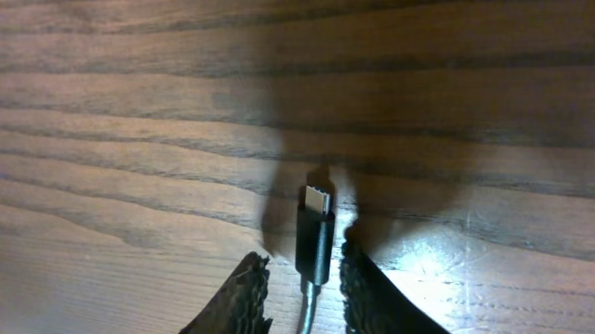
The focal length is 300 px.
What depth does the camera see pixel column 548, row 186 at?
0.07 m.
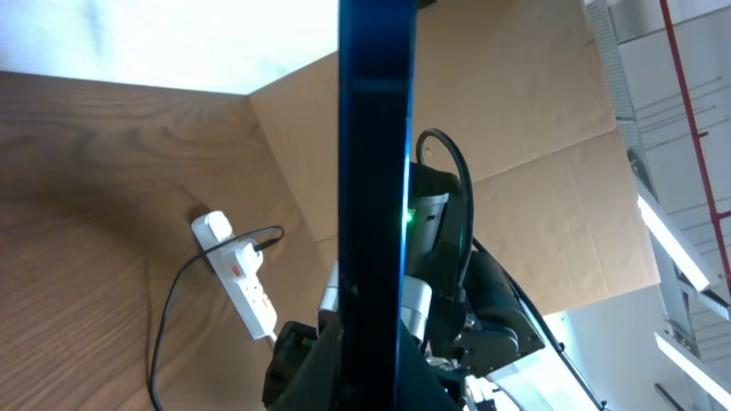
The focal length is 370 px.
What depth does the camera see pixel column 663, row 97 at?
2.63 m.
